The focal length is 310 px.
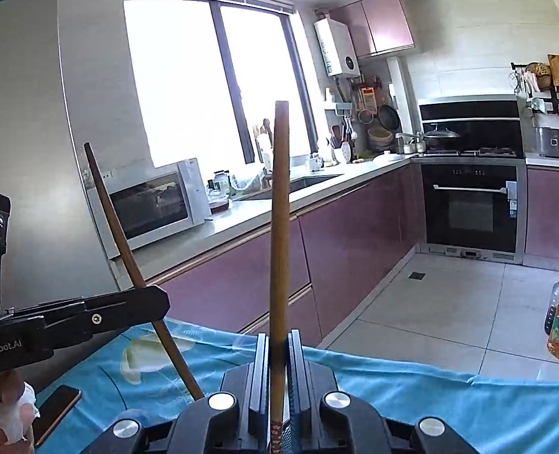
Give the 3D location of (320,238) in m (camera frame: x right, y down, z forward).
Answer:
(0.182, 0.051, 1.371)

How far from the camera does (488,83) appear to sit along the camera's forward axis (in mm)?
1917

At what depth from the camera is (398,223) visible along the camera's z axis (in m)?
2.044

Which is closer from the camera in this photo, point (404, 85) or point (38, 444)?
point (38, 444)

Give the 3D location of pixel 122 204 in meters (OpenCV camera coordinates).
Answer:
(-0.515, -0.086, 0.919)

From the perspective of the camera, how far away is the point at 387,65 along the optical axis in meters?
2.446

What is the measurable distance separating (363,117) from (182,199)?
2.105m

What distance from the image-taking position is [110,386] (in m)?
0.422

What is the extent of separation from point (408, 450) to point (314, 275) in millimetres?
1308

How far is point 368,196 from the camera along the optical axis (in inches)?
66.95

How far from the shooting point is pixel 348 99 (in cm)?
246.6

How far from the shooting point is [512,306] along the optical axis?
4.524ft

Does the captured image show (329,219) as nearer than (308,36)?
Yes

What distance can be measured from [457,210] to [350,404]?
7.705ft

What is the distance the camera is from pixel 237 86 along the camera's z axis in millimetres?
1866

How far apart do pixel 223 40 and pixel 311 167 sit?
1101 mm

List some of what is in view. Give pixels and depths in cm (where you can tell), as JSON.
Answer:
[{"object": "blue-clothed counter", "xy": [498, 421], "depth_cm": 22.3}, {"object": "lighter chopstick", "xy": [278, 232]}]

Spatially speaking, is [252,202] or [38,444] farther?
[252,202]
